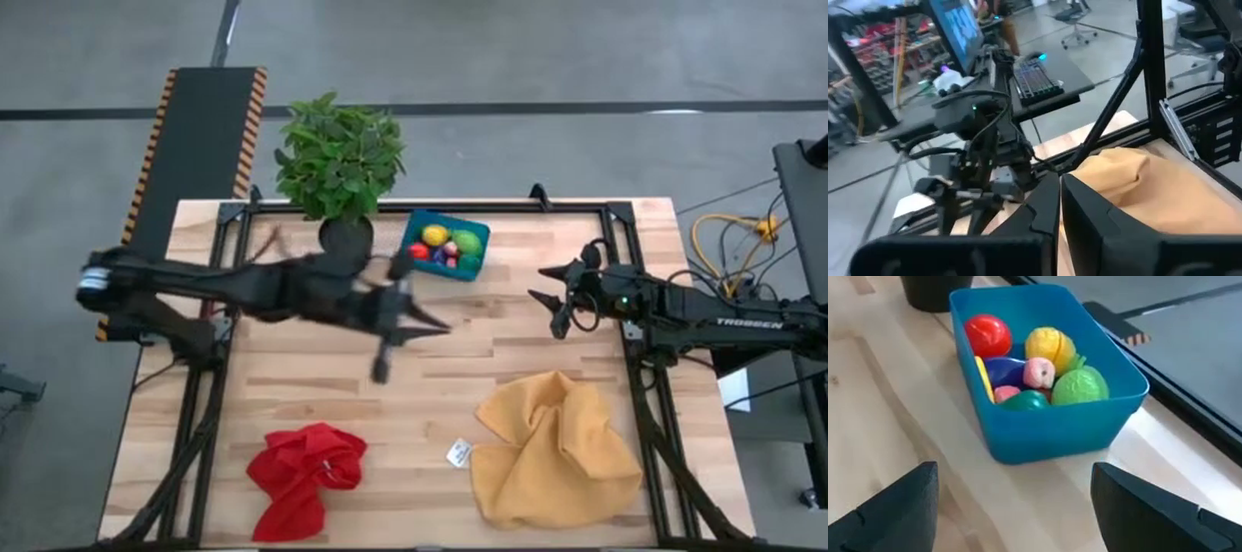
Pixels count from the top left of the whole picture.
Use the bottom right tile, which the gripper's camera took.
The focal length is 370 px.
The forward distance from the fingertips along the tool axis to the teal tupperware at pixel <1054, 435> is 0.159 m.
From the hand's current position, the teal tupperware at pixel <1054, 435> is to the right.
